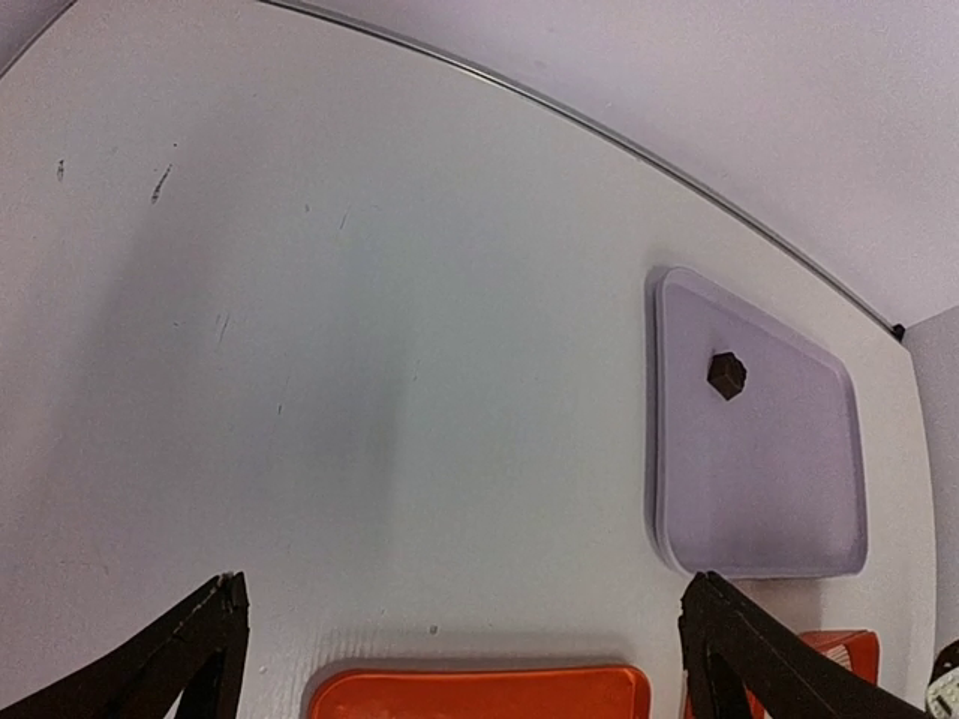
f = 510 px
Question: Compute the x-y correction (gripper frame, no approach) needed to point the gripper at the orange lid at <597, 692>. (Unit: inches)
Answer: It's 3 inches right and 7 inches down in the gripper's frame.

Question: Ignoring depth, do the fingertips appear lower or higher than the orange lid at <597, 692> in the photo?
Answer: In the photo, the fingertips appear higher than the orange lid at <597, 692>.

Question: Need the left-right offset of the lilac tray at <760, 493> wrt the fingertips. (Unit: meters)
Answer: 0.22 meters right, more or less.

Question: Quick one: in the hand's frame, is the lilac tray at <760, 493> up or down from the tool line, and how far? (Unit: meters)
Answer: It's 0.15 meters down.

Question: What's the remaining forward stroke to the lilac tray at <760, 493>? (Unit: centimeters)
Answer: Something like 19 centimeters.

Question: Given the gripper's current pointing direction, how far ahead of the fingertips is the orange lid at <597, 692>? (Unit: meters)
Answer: 0.06 meters or so.

